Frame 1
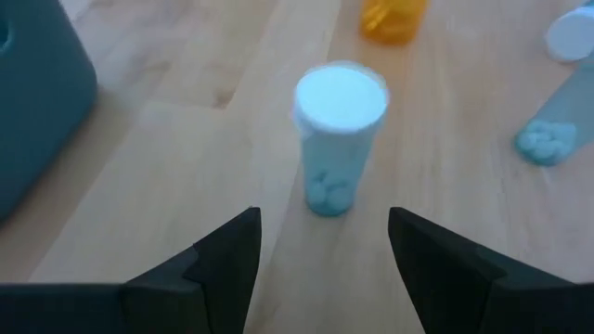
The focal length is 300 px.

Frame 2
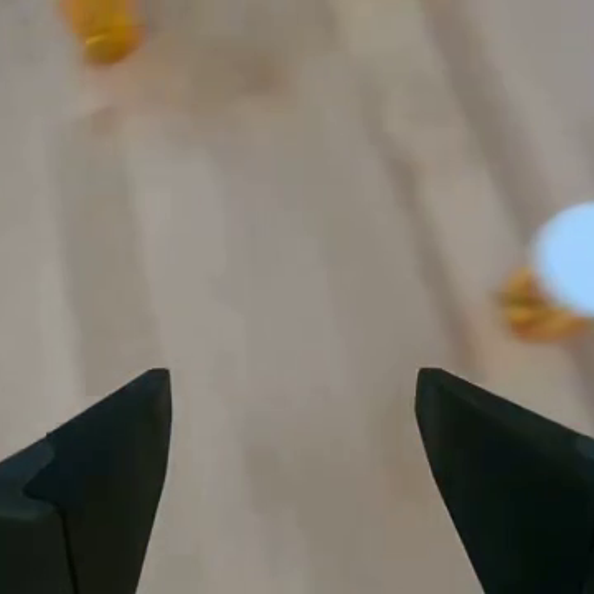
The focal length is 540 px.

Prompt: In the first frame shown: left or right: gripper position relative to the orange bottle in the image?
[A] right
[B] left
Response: B

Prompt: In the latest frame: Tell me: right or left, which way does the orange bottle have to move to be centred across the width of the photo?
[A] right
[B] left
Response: A

